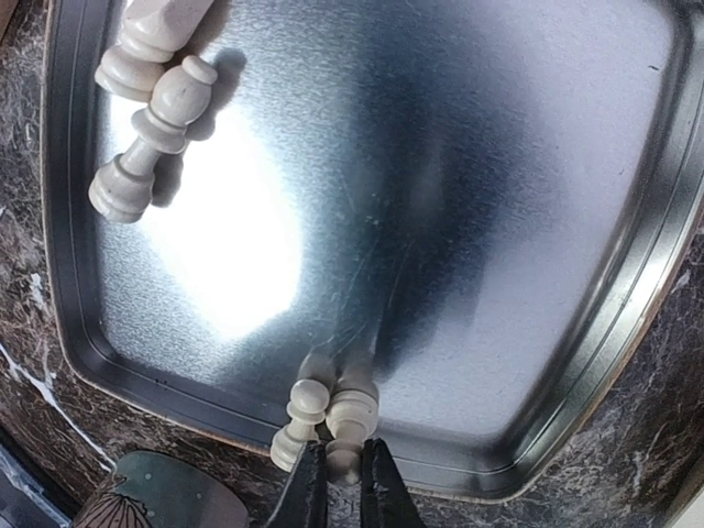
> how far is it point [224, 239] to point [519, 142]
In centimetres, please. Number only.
7.7
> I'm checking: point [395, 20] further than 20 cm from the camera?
No.
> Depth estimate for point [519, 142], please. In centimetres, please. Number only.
7.6
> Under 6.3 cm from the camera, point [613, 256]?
No.
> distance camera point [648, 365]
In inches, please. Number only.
3.8
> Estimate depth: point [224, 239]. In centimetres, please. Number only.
9.6
